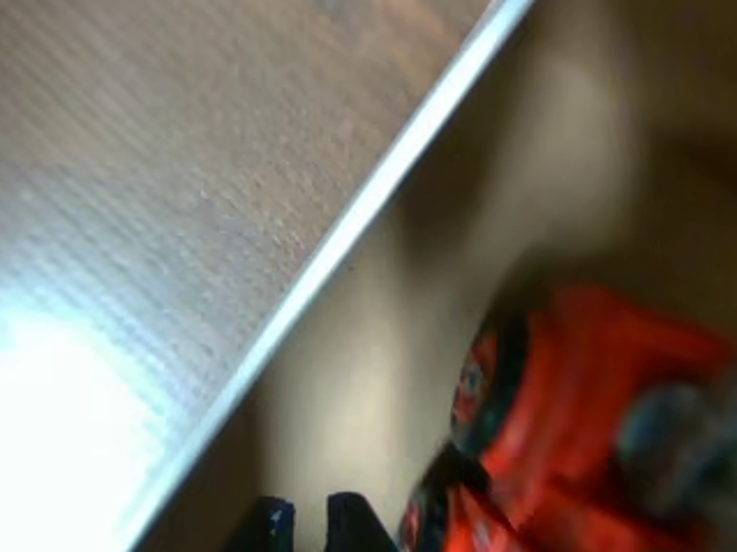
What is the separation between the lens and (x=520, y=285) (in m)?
0.191

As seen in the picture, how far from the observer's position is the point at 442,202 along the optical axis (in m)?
0.189

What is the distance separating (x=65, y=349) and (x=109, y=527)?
0.046 m

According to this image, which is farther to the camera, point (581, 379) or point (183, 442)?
point (183, 442)

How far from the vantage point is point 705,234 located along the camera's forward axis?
0.642 ft

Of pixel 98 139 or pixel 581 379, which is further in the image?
pixel 98 139

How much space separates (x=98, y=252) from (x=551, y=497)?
0.389 feet

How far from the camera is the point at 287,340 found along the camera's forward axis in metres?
0.186

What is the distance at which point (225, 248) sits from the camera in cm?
18.5

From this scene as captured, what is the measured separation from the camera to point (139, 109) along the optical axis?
18.2 cm

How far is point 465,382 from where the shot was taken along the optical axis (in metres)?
0.187

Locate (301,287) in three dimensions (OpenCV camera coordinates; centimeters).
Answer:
(-1.7, 0.3, 18.6)

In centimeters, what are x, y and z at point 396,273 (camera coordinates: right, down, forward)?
(0.6, -0.1, 18.8)

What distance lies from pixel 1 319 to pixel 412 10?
12.8cm

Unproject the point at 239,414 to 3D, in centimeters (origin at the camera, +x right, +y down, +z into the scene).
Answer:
(-3.2, 3.4, 18.4)

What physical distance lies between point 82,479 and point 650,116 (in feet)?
0.552

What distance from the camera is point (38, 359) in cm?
18.1

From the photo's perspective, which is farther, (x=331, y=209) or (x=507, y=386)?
(x=331, y=209)

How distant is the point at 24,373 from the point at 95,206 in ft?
0.149

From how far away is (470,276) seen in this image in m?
0.190

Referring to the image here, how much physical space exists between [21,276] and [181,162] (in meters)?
0.049
